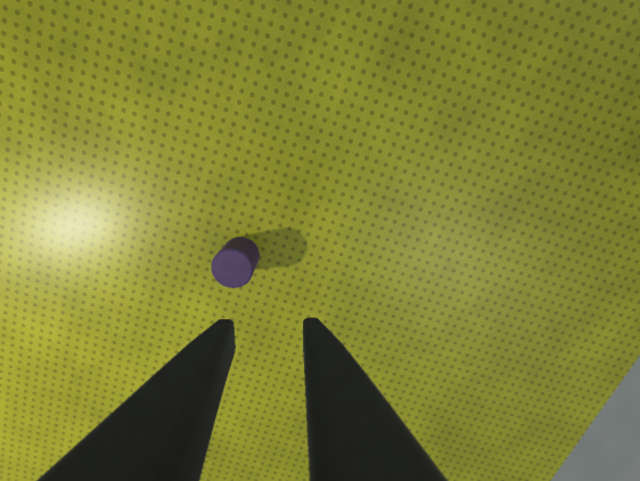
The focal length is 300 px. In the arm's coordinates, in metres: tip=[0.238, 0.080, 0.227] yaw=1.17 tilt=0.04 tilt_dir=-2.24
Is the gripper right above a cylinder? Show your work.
Cylinder: at (236, 262)
Where the gripper would land: (291, 225)
Error right in the picture ≈ -0.044 m
Error up in the picture ≈ -0.023 m
Picture right, in the arm's axes = (cos(yaw), sin(yaw)) = (cos(1.17), sin(1.17)) = (0.390, 0.921)
Picture up, in the arm's axes = (-sin(yaw), cos(yaw)) = (-0.921, 0.390)
Move = error right · picture right + error up · picture up = -0.044 · (0.390, 0.921) + (-0.023) · (-0.921, 0.390) = (0.004, -0.049) m
Goal = tip + move = (0.238, 0.080) + (0.004, -0.049) = (0.242, 0.031) m
Length of the move = √(0.004² + (-0.049)²) = 0.049 m
Lined up (within 0.02 m)? 0.049 ≥ 0.02, so no
